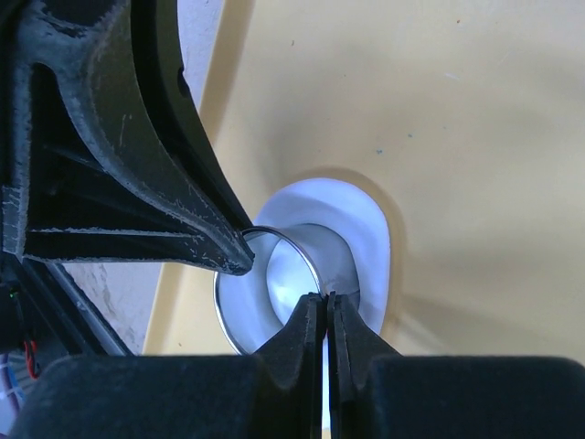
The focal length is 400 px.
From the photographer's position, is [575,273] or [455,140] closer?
[575,273]

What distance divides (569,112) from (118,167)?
5.10 inches

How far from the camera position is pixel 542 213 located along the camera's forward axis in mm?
124

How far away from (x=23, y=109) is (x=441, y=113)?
4.88 inches

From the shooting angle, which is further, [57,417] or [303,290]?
[303,290]

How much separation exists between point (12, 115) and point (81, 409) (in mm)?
64

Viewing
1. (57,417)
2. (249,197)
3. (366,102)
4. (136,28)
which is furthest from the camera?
(249,197)

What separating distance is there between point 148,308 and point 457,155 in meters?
0.233

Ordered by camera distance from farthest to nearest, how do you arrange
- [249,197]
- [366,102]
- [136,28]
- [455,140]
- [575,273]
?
[249,197] > [366,102] > [455,140] > [575,273] > [136,28]

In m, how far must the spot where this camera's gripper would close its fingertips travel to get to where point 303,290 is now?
0.032

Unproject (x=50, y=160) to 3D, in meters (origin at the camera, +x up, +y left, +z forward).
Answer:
(0.014, 0.059, 0.104)

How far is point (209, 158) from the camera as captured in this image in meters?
0.139

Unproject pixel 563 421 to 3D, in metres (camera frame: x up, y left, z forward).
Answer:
(-0.016, -0.021, 0.028)

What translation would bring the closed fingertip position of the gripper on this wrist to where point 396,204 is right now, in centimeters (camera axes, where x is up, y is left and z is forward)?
(3.4, -2.9, 1.0)

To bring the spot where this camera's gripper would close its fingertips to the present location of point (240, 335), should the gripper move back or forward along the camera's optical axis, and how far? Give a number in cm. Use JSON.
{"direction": "forward", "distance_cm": 3.3}

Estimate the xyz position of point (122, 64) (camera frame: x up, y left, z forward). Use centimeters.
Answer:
(3.0, 3.2, 8.0)

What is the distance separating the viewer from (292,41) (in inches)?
7.20

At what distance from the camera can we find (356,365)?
77mm

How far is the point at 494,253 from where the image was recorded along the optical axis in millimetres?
134

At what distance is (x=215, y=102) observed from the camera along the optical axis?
215mm

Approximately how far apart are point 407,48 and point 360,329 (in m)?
0.109

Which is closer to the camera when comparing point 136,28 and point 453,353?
point 136,28

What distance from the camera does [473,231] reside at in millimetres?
138

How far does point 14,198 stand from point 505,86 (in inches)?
5.77

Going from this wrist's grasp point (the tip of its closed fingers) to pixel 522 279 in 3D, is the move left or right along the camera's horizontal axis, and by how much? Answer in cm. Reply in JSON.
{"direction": "right", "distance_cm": 6.6}

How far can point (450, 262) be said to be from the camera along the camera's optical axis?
145mm

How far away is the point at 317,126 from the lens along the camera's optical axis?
0.584 feet
